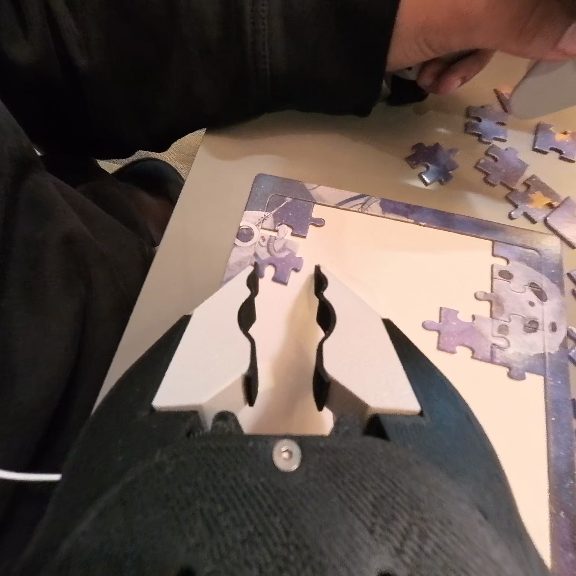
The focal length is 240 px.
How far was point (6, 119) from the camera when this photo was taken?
0.137 metres

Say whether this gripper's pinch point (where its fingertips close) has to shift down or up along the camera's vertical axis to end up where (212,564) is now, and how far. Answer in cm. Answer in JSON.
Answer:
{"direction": "down", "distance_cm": 5.7}

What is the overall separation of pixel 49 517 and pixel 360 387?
70 mm

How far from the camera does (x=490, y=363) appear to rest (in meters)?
0.145

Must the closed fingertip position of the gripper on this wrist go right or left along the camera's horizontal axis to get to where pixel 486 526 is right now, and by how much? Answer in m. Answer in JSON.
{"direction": "right", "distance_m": 0.034}

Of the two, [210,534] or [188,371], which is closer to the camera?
[210,534]

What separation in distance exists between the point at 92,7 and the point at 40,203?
13.0cm

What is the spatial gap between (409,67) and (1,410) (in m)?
0.307

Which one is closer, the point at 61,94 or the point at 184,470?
the point at 184,470

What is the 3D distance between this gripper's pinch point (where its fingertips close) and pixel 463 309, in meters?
0.115

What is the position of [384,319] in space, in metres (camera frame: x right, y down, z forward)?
(0.037, 0.012, 0.092)

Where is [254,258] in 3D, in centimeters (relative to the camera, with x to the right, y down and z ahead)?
(-2.2, -2.0, 16.1)

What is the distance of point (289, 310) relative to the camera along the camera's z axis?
152 mm

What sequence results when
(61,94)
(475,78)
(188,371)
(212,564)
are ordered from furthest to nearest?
1. (475,78)
2. (61,94)
3. (188,371)
4. (212,564)

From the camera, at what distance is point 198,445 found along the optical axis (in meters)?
0.051

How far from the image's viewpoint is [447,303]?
0.507 ft

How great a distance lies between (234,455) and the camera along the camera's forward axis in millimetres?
50

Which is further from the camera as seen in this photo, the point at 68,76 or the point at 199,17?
the point at 68,76

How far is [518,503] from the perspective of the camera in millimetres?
126

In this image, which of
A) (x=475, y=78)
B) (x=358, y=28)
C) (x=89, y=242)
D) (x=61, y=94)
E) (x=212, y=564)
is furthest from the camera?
(x=475, y=78)

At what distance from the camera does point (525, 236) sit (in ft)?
0.548

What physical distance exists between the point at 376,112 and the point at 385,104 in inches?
0.44

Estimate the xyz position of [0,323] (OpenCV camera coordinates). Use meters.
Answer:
(-0.137, 0.017, 0.115)

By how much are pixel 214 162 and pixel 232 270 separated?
0.290ft

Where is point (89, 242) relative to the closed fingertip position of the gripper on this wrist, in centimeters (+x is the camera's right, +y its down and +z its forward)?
(-12.9, -1.5, 0.4)

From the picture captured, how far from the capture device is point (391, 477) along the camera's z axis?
4.7 cm

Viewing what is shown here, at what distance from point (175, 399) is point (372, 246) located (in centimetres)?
14.5
